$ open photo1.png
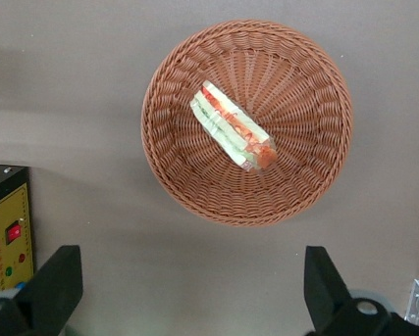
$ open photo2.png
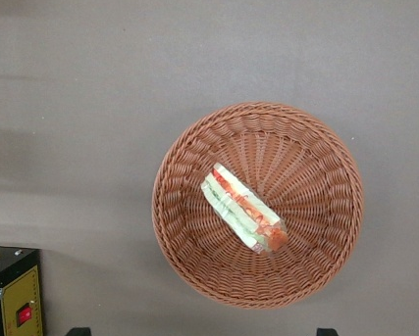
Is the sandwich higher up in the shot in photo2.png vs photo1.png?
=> no
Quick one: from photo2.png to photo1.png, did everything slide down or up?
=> up
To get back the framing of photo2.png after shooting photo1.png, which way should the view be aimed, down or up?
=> up
